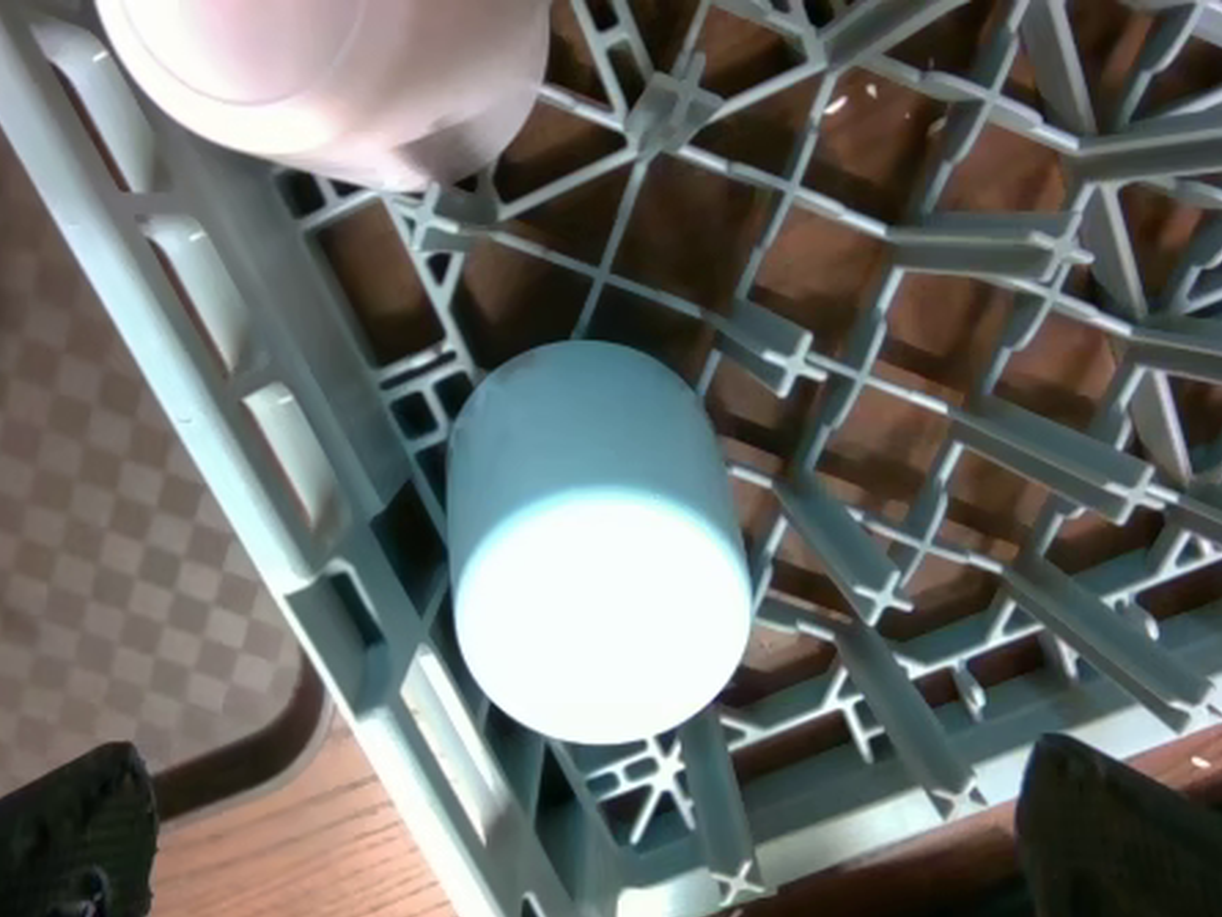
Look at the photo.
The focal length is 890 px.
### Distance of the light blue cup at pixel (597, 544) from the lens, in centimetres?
The light blue cup at pixel (597, 544) sits about 16.5 centimetres away.

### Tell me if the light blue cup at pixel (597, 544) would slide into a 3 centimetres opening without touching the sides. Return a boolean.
False

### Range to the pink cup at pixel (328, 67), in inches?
It's about 5.7 inches away.

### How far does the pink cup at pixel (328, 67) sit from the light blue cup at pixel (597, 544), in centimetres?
9.3 centimetres

